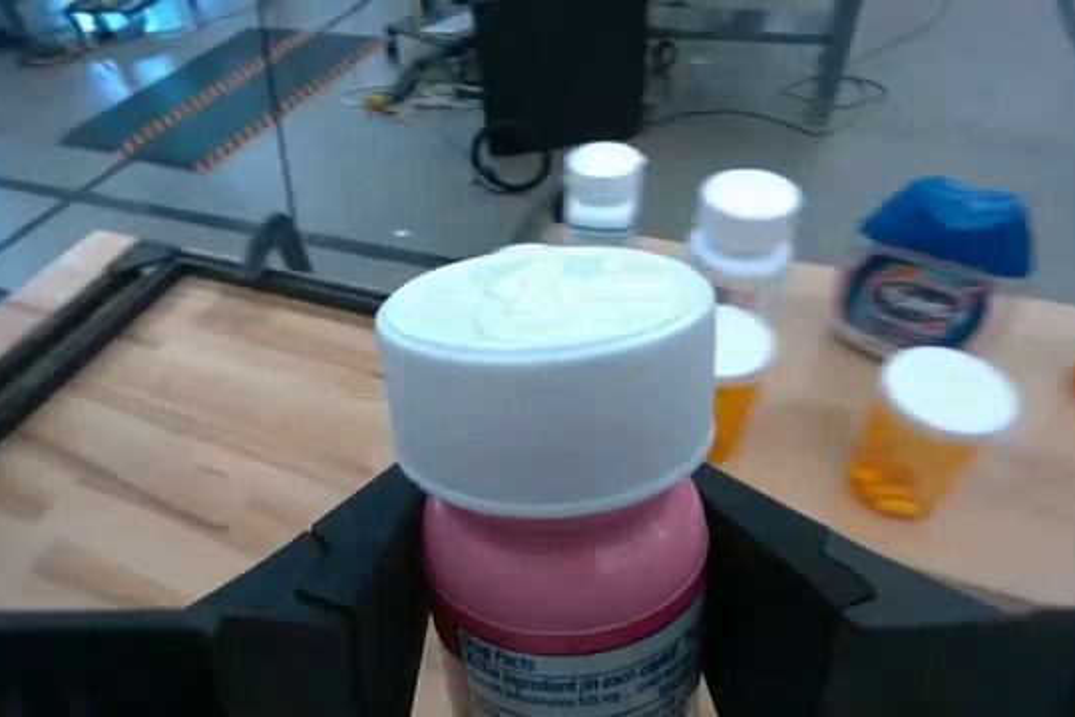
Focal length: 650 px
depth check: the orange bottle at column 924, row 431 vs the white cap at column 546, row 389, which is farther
The orange bottle.

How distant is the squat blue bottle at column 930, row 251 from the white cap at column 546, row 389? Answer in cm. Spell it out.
Thirty centimetres.

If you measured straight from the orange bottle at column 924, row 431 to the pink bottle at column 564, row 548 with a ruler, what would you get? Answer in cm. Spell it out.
Twenty-three centimetres.

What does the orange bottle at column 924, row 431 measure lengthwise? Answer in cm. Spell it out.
Eight centimetres.

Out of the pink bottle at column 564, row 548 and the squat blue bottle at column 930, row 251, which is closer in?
The pink bottle.

